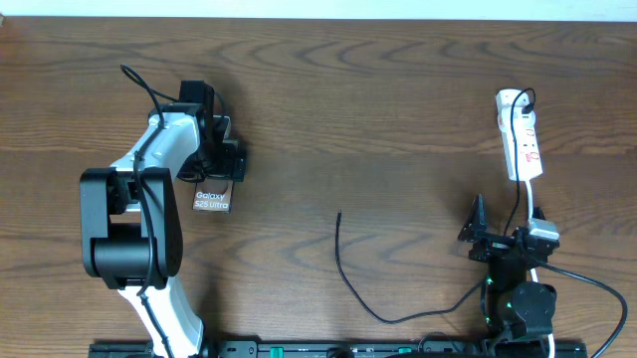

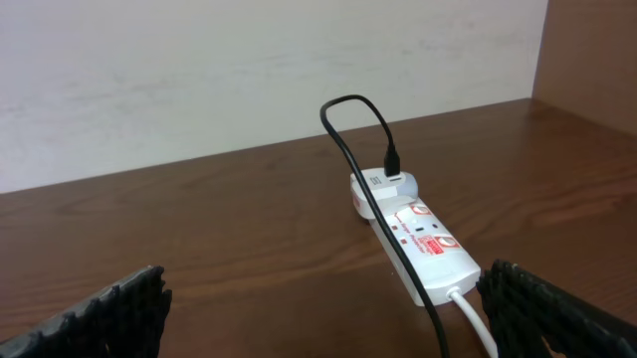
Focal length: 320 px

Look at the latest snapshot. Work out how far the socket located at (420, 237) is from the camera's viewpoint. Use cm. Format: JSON {"answer_cm": 31.8}
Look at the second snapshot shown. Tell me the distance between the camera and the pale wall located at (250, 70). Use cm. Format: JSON {"answer_cm": 55.3}
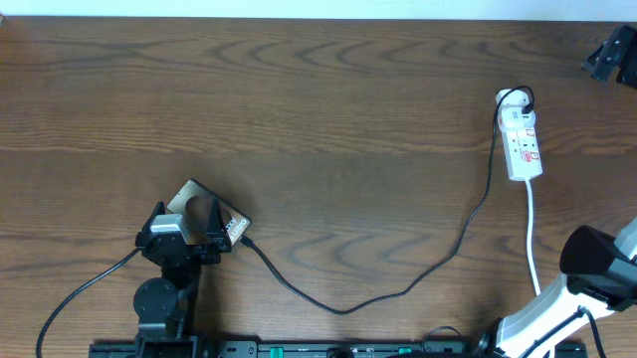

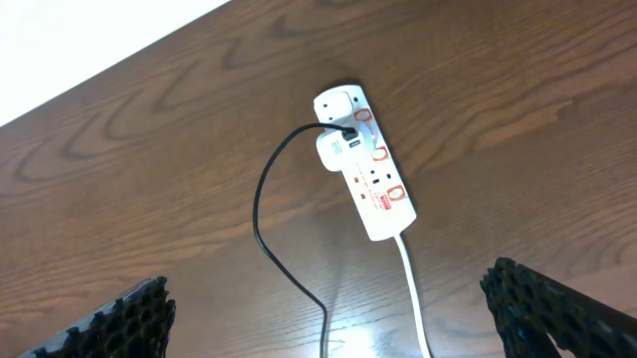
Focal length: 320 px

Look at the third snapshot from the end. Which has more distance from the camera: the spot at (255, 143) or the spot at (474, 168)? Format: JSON {"answer": "spot at (255, 143)"}
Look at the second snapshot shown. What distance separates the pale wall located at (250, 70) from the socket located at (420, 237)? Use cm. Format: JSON {"answer_cm": 40.1}
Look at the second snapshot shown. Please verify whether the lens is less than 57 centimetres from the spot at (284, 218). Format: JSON {"answer": true}
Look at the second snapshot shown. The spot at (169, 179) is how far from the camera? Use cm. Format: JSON {"answer_cm": 54.5}
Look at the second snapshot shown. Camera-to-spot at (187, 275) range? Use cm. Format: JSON {"answer_cm": 34.3}
